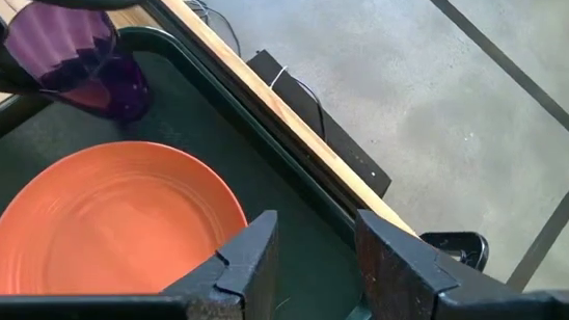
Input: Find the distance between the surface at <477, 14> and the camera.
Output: 158.4 centimetres.
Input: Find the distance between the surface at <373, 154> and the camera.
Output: 131.8 centimetres.
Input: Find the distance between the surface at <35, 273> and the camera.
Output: 33.6 centimetres.
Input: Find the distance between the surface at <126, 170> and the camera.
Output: 36.7 centimetres.
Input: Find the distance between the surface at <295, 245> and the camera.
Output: 38.9 centimetres.
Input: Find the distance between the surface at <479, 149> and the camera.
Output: 139.7 centimetres.
